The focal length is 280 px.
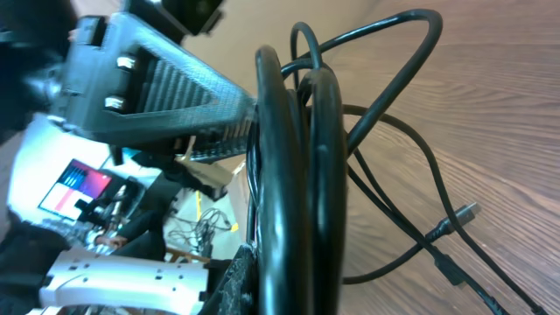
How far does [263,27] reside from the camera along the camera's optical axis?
84.3cm

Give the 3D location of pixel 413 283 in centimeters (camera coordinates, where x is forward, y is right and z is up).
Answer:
(36.9, 17.8, -16.7)

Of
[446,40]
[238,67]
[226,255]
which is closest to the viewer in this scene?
[446,40]

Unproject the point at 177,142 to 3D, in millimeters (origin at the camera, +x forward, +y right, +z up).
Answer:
(197, -70, 10)

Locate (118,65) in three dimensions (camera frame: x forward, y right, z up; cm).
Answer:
(13.6, -7.7, 4.4)

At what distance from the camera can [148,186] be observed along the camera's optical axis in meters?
3.526

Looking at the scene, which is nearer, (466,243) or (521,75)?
(466,243)

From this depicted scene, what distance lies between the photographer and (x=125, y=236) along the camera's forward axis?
1884 mm

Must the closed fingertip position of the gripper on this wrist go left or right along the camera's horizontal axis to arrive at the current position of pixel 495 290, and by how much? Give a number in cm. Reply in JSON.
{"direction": "right", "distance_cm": 23.6}

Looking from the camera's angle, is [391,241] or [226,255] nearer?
[391,241]

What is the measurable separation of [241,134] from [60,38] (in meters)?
0.136

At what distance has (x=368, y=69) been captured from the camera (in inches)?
28.83

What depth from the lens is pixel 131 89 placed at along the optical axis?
14.0 centimetres

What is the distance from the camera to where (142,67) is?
0.141 m

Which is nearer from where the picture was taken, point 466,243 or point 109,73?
point 109,73

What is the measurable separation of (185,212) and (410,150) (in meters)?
3.415

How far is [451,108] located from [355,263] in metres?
0.305

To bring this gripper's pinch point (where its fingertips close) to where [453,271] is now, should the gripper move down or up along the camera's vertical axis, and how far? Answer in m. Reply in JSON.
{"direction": "down", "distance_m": 0.105}

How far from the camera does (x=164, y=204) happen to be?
141.53 inches

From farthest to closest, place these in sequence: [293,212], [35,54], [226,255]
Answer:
[226,255], [35,54], [293,212]

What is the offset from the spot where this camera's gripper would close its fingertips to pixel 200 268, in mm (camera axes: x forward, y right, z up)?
(322, -113, -130)

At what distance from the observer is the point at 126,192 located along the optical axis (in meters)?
2.813

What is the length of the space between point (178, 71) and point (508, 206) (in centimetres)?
39.6

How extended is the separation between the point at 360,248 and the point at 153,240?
1.740 metres

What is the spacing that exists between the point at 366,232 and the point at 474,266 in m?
0.160

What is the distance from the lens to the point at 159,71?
14.2cm

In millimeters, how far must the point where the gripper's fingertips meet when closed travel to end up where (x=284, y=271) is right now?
43
